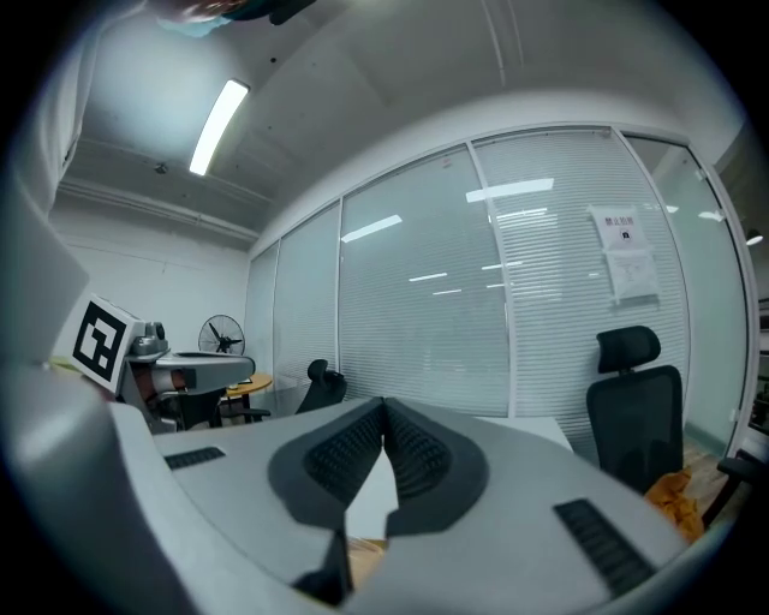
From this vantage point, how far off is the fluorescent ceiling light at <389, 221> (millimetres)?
The fluorescent ceiling light at <389, 221> sits about 1171mm away.

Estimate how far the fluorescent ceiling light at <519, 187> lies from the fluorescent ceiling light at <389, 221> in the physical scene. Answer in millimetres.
~822mm

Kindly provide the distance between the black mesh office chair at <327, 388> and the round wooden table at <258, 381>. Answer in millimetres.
I'd say 952mm.

